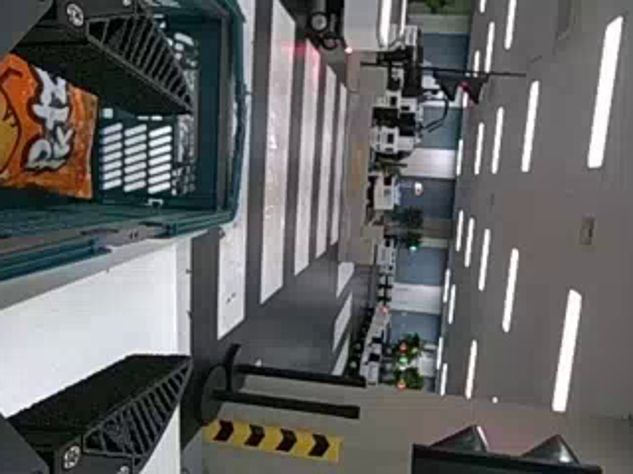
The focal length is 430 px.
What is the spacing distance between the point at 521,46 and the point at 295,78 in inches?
197.11

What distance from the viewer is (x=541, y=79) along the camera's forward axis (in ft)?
18.092

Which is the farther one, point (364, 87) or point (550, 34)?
point (364, 87)

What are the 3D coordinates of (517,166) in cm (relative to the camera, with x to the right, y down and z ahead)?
(310.3, -108.8, 638.0)

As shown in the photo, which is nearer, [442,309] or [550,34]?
[550,34]

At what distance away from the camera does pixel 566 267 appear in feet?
13.475

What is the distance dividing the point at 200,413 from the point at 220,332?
18.29 inches

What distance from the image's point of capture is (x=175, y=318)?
25.54 inches

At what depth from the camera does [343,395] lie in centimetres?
299.5

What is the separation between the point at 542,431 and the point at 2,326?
300.0cm

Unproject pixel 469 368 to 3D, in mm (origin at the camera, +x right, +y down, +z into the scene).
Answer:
(3059, 2630, 8325)

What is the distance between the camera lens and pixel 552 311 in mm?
4367

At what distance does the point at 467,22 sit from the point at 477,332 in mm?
9534

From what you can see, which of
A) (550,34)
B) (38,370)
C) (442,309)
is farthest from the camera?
(442,309)

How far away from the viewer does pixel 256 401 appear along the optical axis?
2.452 meters

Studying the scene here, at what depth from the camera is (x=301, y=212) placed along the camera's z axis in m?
4.291

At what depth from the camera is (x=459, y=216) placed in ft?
39.965

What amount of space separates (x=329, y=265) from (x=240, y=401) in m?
3.638

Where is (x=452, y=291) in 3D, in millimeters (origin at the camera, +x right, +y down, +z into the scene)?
(3919, 1575, 12120)

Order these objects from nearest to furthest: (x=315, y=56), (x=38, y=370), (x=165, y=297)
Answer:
(x=38, y=370), (x=165, y=297), (x=315, y=56)

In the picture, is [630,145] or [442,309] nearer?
[630,145]

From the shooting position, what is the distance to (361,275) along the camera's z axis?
10264mm

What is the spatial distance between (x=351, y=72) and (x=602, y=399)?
16.337ft
